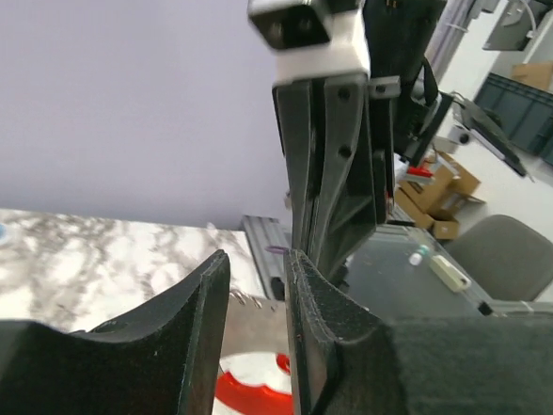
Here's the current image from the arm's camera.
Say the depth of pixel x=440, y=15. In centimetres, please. 24.9 cm
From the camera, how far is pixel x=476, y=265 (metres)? 1.528 m
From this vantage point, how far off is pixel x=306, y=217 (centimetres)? 21.0 cm
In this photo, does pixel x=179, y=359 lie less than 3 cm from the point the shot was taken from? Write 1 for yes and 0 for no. 0
